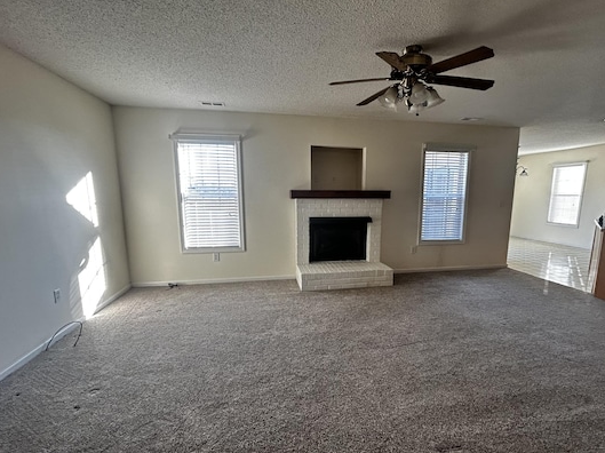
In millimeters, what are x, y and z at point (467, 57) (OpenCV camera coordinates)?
(1066, -1078, 1953)

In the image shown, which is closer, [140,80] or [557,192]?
[140,80]

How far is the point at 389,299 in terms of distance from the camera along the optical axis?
3.83 meters

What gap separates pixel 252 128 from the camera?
4525 millimetres

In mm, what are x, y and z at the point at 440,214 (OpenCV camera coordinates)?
(2408, -195, 5123)

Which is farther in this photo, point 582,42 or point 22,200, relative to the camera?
point 22,200

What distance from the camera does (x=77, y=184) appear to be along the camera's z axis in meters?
3.43

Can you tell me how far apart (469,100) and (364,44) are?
6.60ft

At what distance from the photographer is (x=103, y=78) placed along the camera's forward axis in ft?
10.7

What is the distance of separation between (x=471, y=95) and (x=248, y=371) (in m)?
3.73

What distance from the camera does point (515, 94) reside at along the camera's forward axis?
11.1 feet

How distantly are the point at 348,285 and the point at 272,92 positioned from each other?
104 inches

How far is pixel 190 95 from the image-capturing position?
12.4 feet

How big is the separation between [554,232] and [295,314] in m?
7.96

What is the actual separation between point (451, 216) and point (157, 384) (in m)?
4.86

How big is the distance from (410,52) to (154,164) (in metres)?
3.55

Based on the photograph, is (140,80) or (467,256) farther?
(467,256)

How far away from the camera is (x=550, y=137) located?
589 cm

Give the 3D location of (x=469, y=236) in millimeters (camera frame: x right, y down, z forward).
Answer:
(2989, 184, 5222)

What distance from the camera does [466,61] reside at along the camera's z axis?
1989 millimetres

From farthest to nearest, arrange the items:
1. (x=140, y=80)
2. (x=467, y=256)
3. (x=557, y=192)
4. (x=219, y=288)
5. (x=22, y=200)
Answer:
(x=557, y=192) > (x=467, y=256) > (x=219, y=288) > (x=140, y=80) > (x=22, y=200)

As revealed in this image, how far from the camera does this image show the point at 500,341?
266cm

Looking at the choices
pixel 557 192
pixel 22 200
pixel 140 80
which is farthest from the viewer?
pixel 557 192
